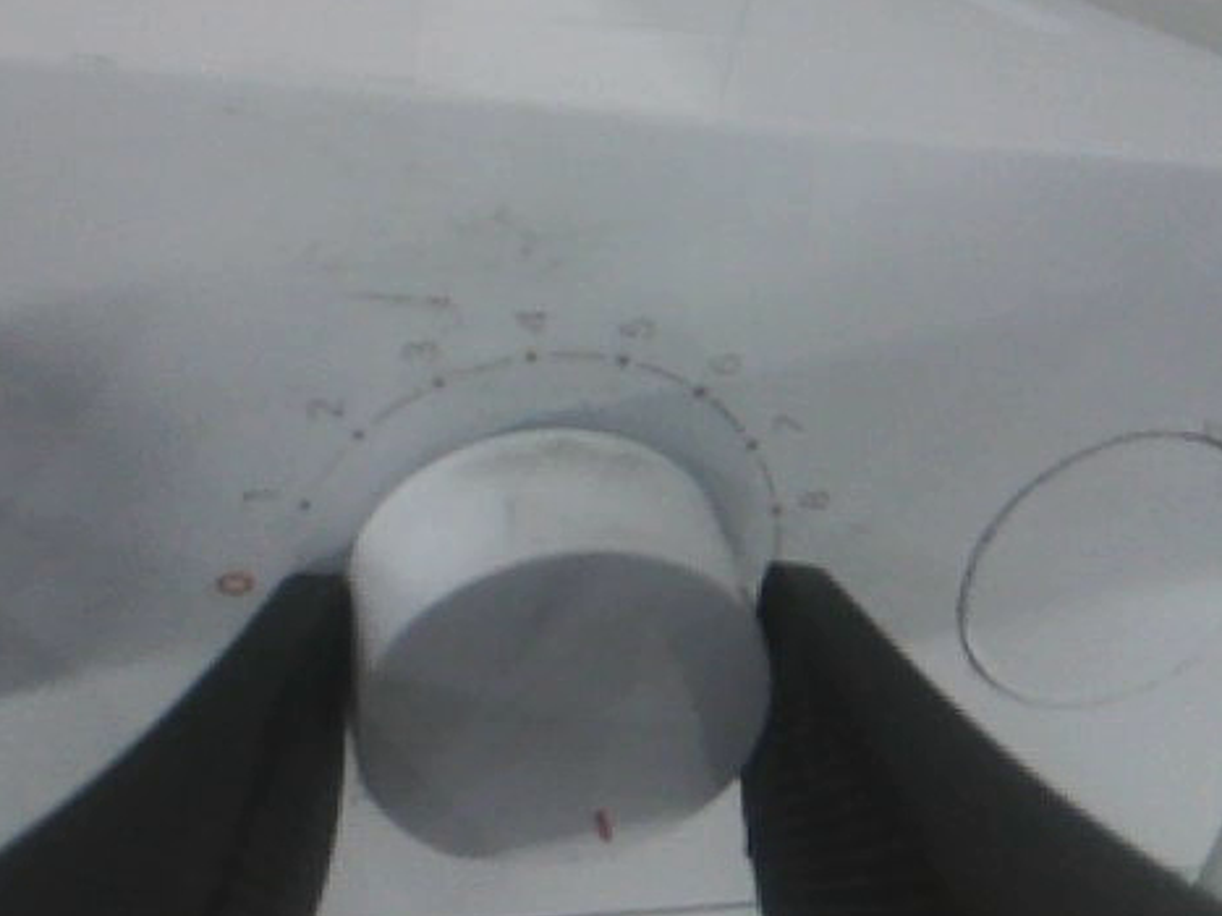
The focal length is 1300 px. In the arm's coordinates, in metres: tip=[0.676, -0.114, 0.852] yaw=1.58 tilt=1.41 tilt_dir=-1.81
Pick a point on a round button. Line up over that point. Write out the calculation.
Round button: at (1113, 569)
Going straight down, the gripper lands at: (991, 647)
Error right in the image ~ -0.002 m
Error up in the image ~ 0.007 m
Image right, in the arm's axes = (cos(yaw), sin(yaw)) = (cos(1.58), sin(1.58)) = (-0.009, 1.000)
Image up, in the arm's axes = (-sin(yaw), cos(yaw)) = (-1.000, -0.009)
Move = error right * image right + error up * image up = -0.002 * (-0.009, 1.000) + 0.007 * (-1.000, -0.009) = (-0.007, -0.002) m
New position = tip + move = (0.676, -0.114) + (-0.007, -0.002) = (0.669, -0.116) m
Length of the move = sqrt((-0.007)**2 + (-0.002)**2) = 0.007 m
Already lined up (within 0.02 m)? 0.007 < 0.02, so yes
